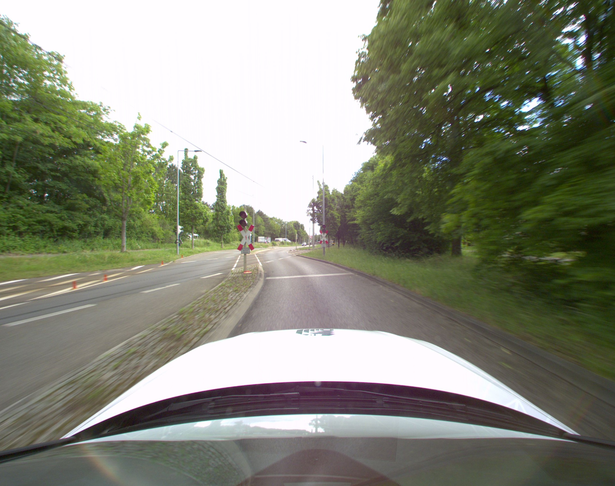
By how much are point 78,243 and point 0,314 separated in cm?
1705

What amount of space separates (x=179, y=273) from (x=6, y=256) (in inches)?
310

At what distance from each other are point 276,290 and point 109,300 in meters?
4.73

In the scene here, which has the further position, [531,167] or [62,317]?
[62,317]

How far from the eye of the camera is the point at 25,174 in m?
15.7

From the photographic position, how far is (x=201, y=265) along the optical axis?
15954 mm

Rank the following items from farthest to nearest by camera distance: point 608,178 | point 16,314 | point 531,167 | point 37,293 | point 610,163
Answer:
1. point 37,293
2. point 16,314
3. point 531,167
4. point 610,163
5. point 608,178

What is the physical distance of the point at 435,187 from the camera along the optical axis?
973cm

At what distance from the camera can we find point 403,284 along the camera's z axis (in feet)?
22.6

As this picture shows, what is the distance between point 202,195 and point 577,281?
32.5 meters

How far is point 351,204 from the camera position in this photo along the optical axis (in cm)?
4033

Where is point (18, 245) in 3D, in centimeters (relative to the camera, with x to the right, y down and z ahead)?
(-1830, 22, 1434)

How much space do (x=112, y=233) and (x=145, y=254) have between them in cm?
750

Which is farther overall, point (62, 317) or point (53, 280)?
point (53, 280)

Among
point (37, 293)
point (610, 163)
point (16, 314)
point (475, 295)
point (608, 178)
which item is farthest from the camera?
point (37, 293)

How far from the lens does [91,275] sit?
11197 mm

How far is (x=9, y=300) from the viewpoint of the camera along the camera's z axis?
6.51m

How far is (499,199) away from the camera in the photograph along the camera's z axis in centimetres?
434

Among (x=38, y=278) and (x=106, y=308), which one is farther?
(x=38, y=278)

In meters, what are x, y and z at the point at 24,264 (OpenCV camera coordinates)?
(-13.79, 1.09, 11.04)

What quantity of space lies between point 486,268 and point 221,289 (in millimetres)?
7441

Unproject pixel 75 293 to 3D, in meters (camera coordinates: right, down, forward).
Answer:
(-7.60, 1.65, 7.39)

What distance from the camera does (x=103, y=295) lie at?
7.15 metres
